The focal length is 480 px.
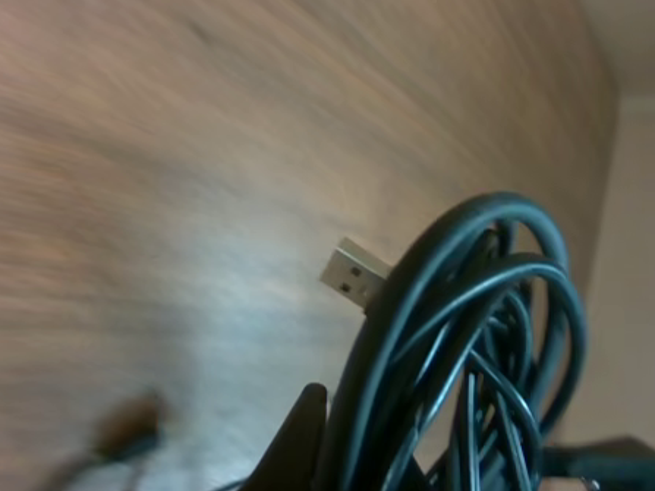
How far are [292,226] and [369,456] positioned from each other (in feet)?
0.64

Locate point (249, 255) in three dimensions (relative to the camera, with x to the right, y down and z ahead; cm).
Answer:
(-3.8, 0.5, 23.9)

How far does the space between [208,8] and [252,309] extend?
142mm

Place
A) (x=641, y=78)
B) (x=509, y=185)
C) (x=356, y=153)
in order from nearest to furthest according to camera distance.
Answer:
(x=356, y=153) < (x=509, y=185) < (x=641, y=78)

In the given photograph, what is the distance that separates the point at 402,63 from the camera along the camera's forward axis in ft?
1.01

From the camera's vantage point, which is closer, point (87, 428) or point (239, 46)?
point (87, 428)

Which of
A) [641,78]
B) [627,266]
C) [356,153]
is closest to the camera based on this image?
[356,153]

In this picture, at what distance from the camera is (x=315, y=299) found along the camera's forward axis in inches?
10.94

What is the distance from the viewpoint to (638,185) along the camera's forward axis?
0.73m

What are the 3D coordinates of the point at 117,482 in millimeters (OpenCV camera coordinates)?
(-88, 100, 203)

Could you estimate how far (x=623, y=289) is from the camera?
72.6 centimetres

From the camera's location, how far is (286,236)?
0.26m

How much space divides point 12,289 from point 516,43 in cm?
43.9

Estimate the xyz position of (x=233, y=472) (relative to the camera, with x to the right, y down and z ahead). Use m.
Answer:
(-0.049, 0.118, 0.249)

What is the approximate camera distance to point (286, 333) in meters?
0.26

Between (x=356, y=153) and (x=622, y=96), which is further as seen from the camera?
(x=622, y=96)

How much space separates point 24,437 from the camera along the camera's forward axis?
17.4 centimetres

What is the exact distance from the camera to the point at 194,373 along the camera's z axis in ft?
0.73

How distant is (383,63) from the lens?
295 mm

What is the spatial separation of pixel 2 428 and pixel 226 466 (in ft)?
0.36

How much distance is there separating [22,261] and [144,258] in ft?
0.14

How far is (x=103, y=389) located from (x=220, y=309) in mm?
60

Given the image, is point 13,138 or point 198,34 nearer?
point 13,138
